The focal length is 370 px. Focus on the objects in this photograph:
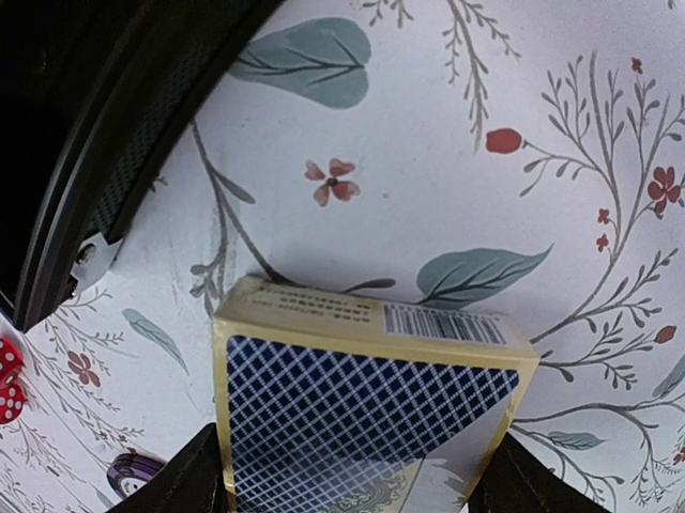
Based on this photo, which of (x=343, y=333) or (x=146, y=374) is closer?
(x=343, y=333)

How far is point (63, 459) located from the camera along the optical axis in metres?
0.117

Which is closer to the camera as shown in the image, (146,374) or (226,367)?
(226,367)

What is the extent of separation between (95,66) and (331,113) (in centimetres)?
5.5

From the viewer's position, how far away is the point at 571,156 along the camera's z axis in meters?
0.070

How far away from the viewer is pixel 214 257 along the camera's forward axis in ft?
0.267

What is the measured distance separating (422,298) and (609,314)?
0.055 metres

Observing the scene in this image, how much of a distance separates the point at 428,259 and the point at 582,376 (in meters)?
0.063

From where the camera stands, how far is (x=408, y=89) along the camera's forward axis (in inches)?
2.69

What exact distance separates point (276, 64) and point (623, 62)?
0.268 ft

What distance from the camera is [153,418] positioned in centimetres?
10.0

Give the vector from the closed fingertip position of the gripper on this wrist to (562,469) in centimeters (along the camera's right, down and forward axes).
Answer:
(7.8, 2.6, 0.7)

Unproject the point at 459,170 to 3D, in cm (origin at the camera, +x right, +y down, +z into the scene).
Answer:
(2.4, -1.8, 7.3)

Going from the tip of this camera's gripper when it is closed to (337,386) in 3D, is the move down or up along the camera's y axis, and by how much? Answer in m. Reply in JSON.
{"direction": "up", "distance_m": 0.028}

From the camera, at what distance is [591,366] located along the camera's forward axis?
86 mm

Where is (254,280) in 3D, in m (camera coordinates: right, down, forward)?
(-0.020, 0.006, 0.079)

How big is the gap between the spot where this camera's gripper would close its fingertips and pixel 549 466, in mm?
75

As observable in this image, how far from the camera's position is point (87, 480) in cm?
12.0

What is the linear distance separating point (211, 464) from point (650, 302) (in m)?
0.128

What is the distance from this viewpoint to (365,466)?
0.072 meters

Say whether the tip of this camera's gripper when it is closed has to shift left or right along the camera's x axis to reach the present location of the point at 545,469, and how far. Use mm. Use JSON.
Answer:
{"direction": "right", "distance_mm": 42}

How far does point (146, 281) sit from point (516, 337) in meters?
0.089

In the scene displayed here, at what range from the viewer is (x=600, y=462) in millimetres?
100

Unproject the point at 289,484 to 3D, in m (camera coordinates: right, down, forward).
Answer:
(-0.013, 0.055, 0.074)

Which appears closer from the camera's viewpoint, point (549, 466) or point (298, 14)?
point (298, 14)
